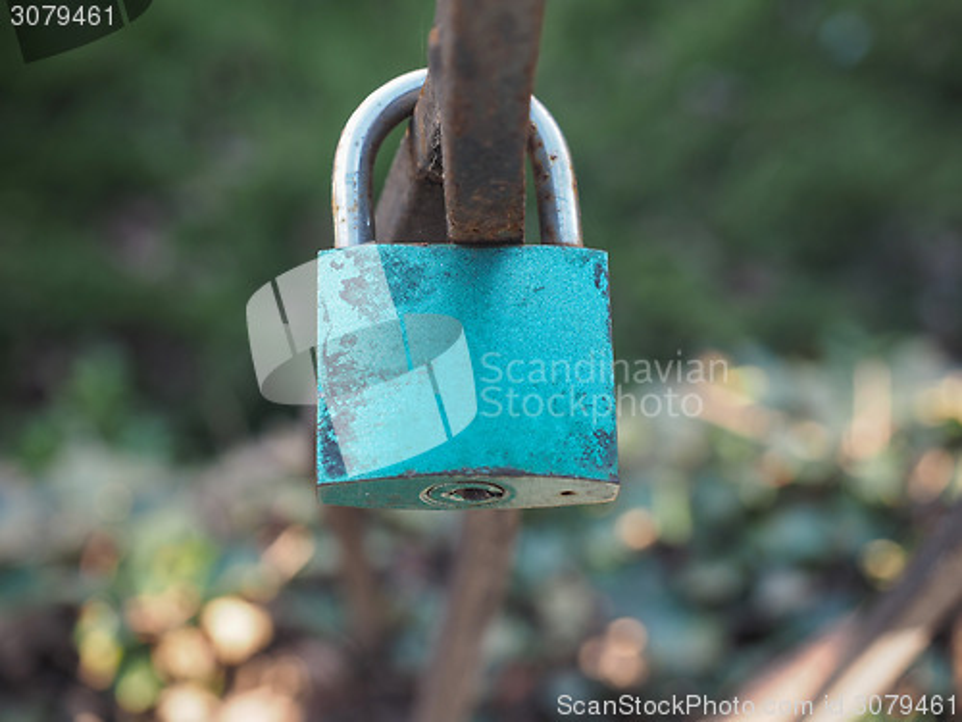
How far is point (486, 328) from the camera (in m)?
0.248
